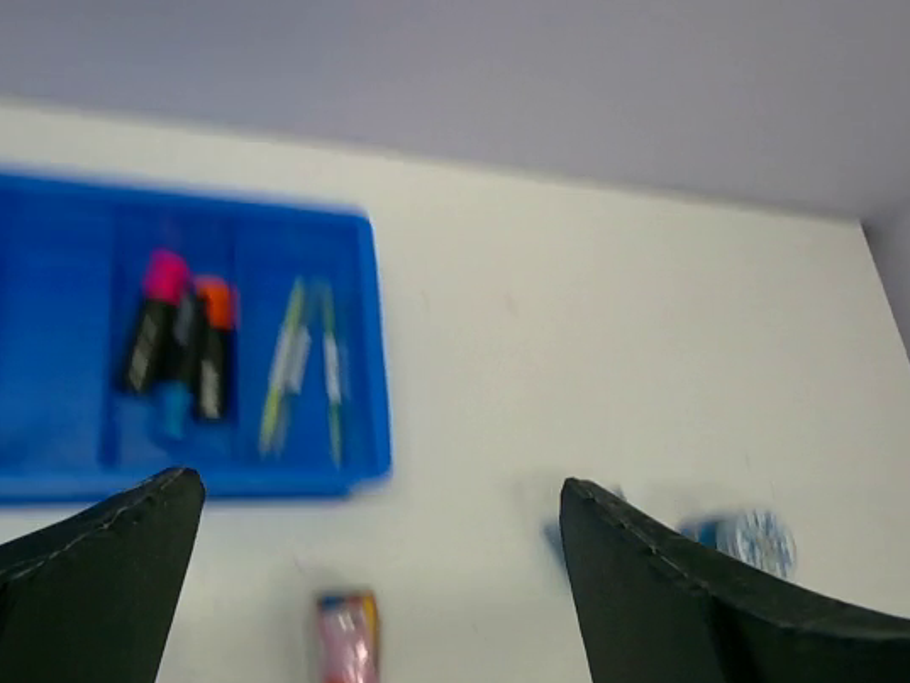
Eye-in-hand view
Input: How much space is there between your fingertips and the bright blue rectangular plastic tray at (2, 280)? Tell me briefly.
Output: Close to 41.8cm.
